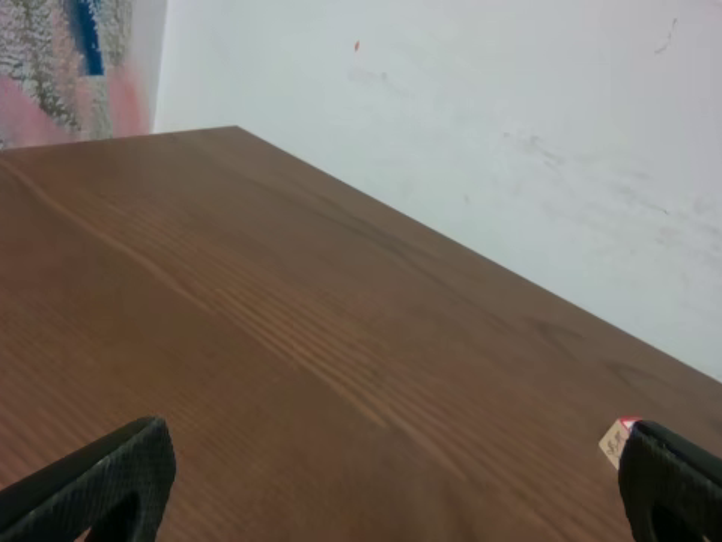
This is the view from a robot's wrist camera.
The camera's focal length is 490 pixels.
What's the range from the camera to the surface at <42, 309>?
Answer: Approx. 33.7 centimeters
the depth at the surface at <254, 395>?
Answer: Approx. 32.8 centimeters
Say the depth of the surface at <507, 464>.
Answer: Approx. 34.0 centimeters
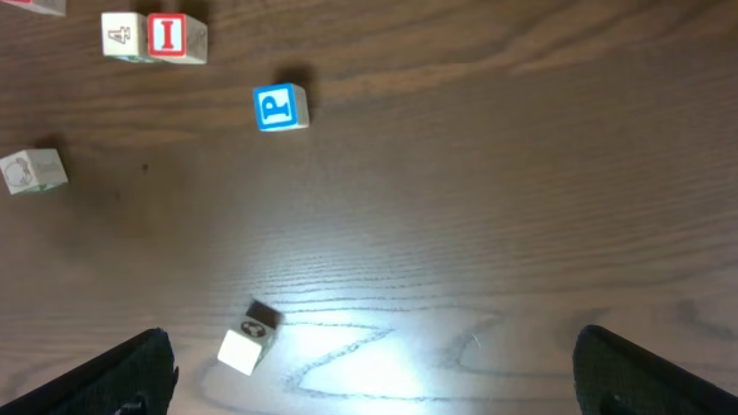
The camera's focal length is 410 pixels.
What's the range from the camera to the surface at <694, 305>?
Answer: Approx. 29.6 centimeters
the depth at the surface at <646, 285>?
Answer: Approx. 29.9 centimeters
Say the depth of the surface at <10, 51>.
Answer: Approx. 35.1 centimeters
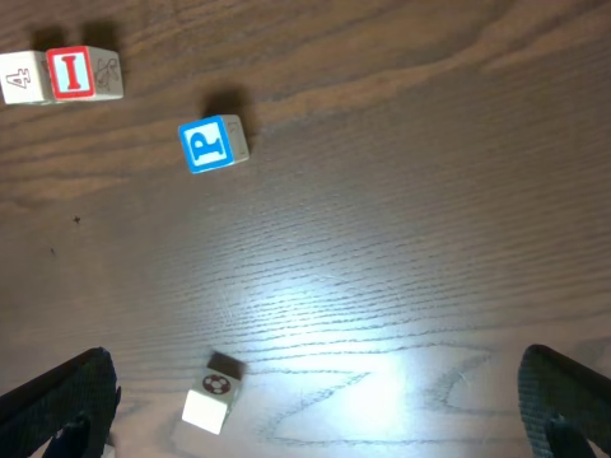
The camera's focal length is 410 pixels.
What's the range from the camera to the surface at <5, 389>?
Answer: Approx. 38.3 centimeters
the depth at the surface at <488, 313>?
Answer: Approx. 27.2 centimeters
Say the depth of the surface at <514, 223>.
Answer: Approx. 25.4 centimeters
